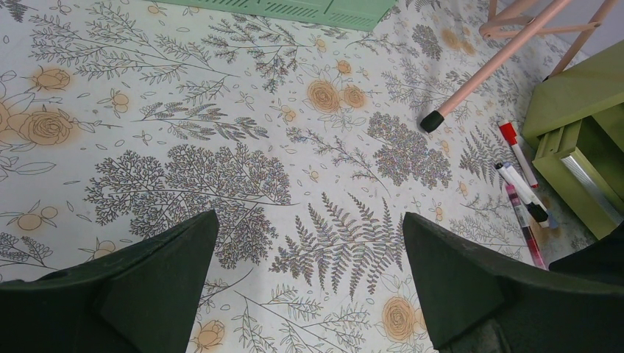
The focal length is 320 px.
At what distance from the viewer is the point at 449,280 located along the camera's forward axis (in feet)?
0.324

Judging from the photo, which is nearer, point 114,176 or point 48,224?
point 48,224

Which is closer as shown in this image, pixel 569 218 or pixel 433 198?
pixel 433 198

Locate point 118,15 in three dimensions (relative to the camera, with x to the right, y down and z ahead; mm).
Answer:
(-168, -142, 269)

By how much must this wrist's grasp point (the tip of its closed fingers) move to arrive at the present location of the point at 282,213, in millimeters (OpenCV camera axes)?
(-26, 11, 132)

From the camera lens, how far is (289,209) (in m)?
0.286

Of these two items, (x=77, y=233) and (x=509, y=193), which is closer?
(x=77, y=233)

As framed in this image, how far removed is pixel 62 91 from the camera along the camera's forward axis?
0.233 meters

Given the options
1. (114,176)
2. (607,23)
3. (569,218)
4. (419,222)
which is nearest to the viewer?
(419,222)

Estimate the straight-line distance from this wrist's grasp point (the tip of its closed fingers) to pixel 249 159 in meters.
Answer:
0.150

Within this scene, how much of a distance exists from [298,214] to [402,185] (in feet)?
0.441

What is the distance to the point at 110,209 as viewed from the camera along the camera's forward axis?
22.4 centimetres

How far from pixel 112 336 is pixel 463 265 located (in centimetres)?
9.2

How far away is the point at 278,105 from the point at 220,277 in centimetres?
16.9

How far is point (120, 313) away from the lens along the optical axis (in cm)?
7.5

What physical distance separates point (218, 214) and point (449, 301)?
0.198 m

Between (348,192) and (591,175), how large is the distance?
0.344 metres

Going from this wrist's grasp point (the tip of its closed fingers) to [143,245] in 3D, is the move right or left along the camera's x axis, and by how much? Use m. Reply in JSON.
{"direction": "left", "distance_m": 0.052}

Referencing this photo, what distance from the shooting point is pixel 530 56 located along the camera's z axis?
0.615 metres

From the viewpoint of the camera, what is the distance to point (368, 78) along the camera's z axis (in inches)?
15.17

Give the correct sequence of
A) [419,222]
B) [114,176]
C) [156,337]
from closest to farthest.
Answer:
[156,337] < [419,222] < [114,176]

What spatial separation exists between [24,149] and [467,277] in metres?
0.273

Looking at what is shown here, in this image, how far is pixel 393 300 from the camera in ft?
1.002

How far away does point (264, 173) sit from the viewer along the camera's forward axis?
0.285 m

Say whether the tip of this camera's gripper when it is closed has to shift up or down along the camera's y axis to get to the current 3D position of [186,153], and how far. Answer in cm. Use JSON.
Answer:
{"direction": "up", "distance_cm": 4.1}

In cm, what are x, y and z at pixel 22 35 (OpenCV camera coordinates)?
(-21.5, -10.7, 23.2)

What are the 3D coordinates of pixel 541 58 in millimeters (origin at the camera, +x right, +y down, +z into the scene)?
(461, -246, 633)
